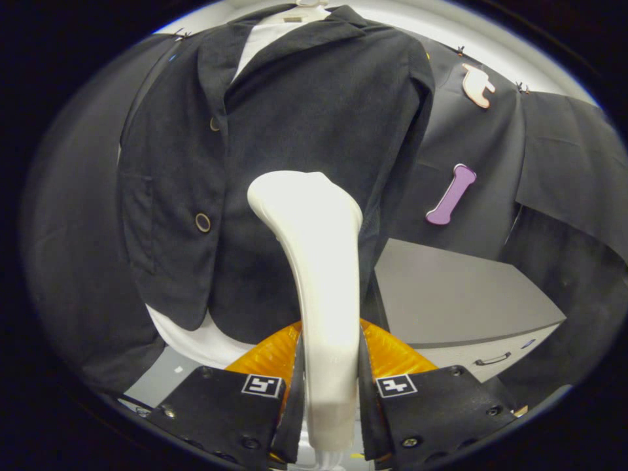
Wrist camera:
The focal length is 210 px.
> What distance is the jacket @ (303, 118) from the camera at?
The estimated depth of the jacket @ (303, 118) from the camera is 7.5 in.
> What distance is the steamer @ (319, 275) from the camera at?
The estimated depth of the steamer @ (319, 275) from the camera is 4.8 in.
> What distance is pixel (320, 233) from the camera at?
The estimated depth of pixel (320, 233) from the camera is 5.1 in.
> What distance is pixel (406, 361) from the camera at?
The estimated depth of pixel (406, 361) from the camera is 3.1 in.
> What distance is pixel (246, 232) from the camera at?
The estimated depth of pixel (246, 232) from the camera is 9.0 in.
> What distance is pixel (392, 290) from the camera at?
The estimated depth of pixel (392, 290) from the camera is 10.7 in.
